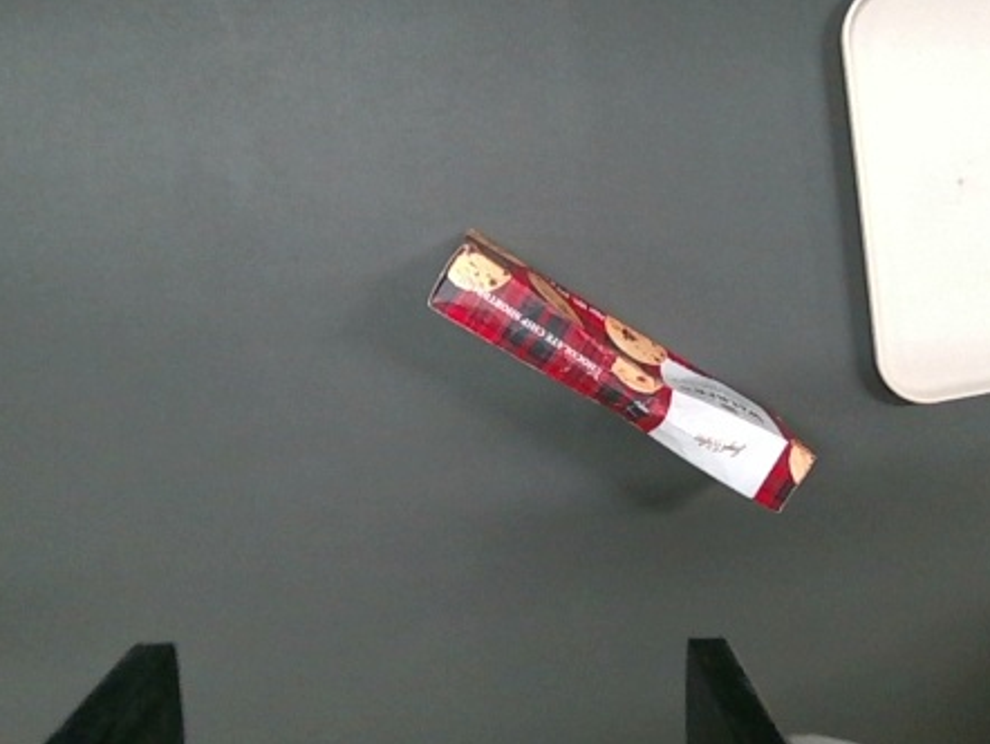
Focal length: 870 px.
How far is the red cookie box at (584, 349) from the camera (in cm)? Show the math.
Physical size ≈ 23.5 cm
Edges: (445, 265), (799, 481)
Size in the image = sqrt((799 - 445)^2 + (481 - 265)^2) = 415 px
Distance from the camera = focal length * physical size / size in the image = 870 * 23.5 / 415 = 49.3 cm
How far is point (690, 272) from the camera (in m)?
0.556
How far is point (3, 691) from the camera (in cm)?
60.8
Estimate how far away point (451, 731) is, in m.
0.613
